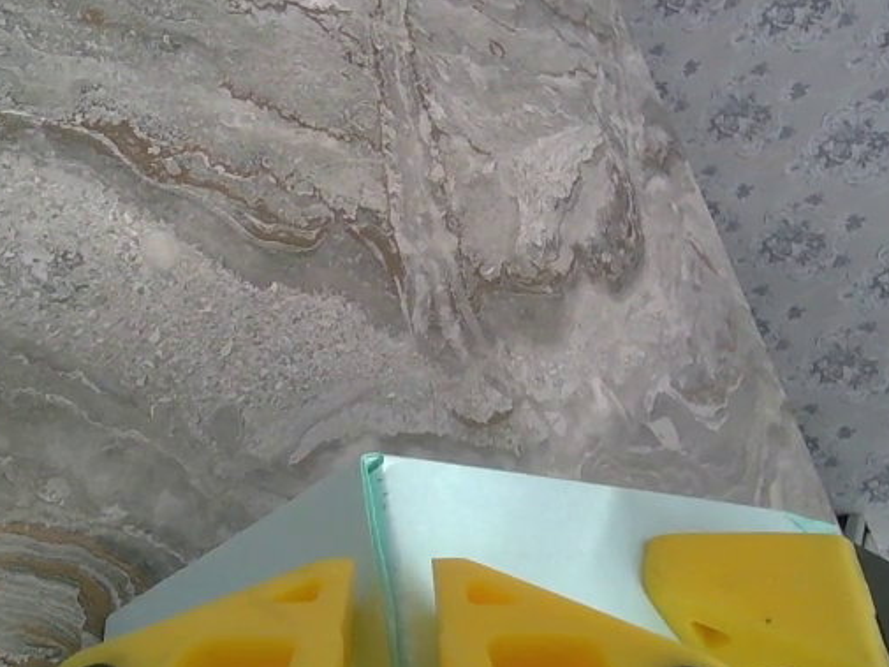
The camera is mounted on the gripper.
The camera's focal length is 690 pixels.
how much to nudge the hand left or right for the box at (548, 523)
Right: 0.028 m.

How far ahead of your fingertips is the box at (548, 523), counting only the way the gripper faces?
0.028 m.

